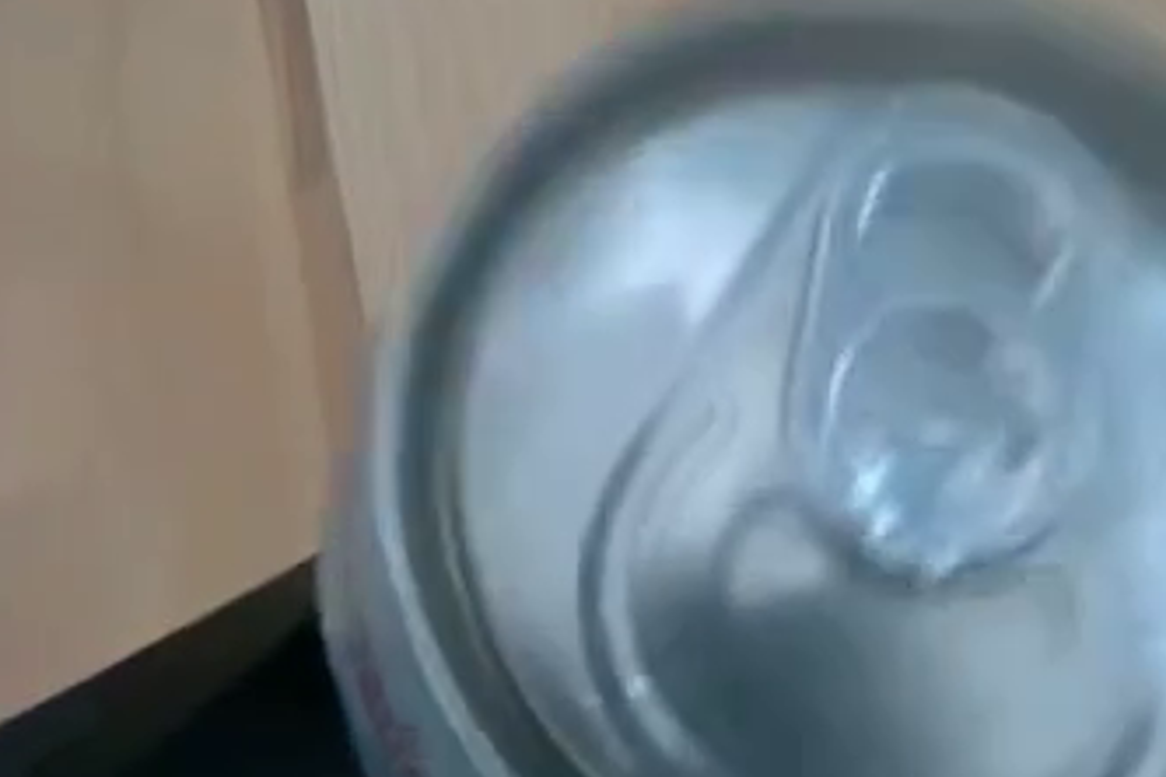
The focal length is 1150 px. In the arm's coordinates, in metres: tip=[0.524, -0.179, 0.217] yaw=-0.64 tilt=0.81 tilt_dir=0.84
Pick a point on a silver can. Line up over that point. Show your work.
Silver can: pixel (919, 481)
Spot straight below the gripper: (798, 602)
Error right in the image ≈ 0.000 m
Error up in the image ≈ -0.003 m
Image right, in the arm's axes = (cos(yaw), sin(yaw)) = (cos(-0.64), sin(-0.64)) = (0.802, -0.597)
Image up, in the arm's axes = (-sin(yaw), cos(yaw)) = (0.597, 0.802)
Move = error right × image right + error up × image up = 0.000 × (0.802, -0.597) + (-0.003) × (0.597, 0.802) = (-0.002, -0.002) m
Goal = tip + move = (0.524, -0.179) + (-0.002, -0.002) = (0.522, -0.181) m
Length of the move = √((-0.002)² + (-0.002)²) = 0.003 m
Lined up before the move (within 0.02 m)? 0.003 < 0.02, so yes
